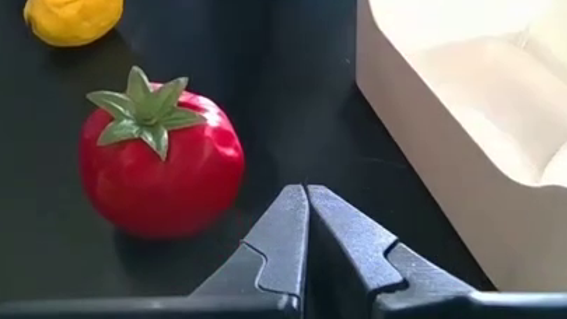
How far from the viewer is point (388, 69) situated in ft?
0.762

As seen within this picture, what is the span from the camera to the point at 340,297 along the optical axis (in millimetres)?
77

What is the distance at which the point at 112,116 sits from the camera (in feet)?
0.589

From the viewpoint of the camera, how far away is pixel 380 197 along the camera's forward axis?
0.768ft

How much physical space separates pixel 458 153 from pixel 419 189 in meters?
0.049

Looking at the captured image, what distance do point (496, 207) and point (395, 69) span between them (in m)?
0.083

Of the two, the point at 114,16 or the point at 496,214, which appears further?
the point at 114,16

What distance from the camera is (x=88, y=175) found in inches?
7.07

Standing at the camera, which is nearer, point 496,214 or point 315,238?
point 315,238

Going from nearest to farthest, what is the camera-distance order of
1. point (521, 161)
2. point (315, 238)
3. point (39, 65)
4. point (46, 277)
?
point (315, 238) < point (46, 277) < point (521, 161) < point (39, 65)

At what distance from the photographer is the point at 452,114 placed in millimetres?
186

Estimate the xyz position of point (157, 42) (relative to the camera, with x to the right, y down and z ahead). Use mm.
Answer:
(-89, -83, 315)

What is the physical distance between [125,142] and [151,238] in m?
0.045

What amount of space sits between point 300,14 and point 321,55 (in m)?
0.051

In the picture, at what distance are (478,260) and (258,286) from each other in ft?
0.568

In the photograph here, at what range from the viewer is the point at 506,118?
26.7cm

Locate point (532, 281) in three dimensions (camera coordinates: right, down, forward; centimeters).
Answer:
(9.5, 4.7, 18.1)

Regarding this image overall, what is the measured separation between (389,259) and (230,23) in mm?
292

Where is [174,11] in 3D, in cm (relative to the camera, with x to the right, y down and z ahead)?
(-8.4, -11.3, 34.2)

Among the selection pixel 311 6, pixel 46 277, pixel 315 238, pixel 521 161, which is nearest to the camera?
pixel 315 238

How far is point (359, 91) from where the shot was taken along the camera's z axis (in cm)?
28.6

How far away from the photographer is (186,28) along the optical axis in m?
0.328

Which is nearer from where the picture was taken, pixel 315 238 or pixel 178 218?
pixel 315 238
